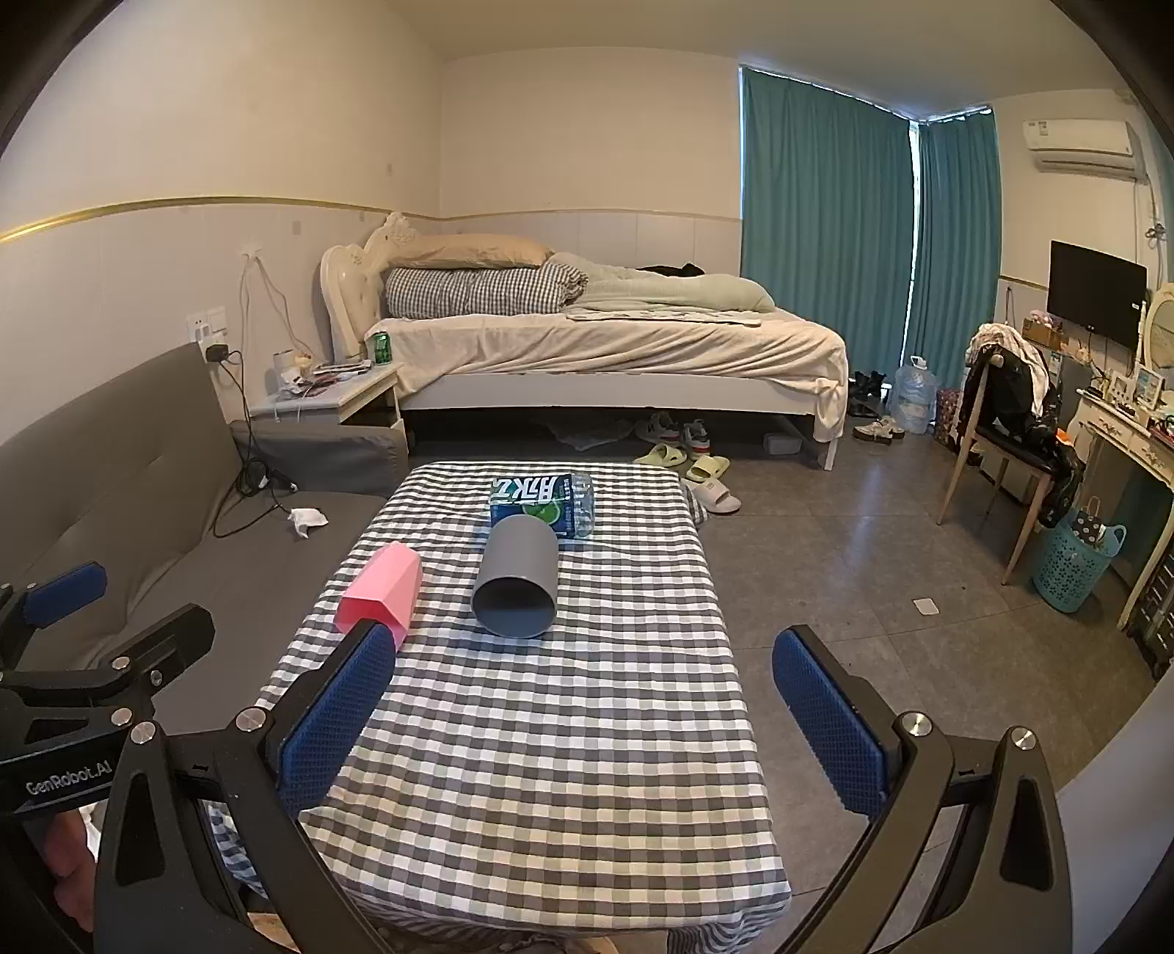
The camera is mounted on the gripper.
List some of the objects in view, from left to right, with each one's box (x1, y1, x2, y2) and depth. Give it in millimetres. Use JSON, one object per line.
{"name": "white nightstand", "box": [249, 363, 404, 431], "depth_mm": 1414}
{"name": "white bed", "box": [320, 214, 847, 469], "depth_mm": 1596}
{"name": "pink plastic cup", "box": [334, 542, 422, 650], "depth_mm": 336}
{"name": "green can", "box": [371, 332, 391, 365], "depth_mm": 1471}
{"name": "gray cylinder", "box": [472, 514, 558, 638], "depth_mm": 408}
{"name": "plastic bottle", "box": [489, 473, 595, 539], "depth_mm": 467}
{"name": "slipper", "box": [634, 443, 687, 468], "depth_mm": 1840}
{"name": "slipper", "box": [685, 454, 730, 484], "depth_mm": 1712}
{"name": "slipper", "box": [688, 478, 741, 514], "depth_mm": 1526}
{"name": "large water jug", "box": [889, 356, 938, 434], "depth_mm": 2258}

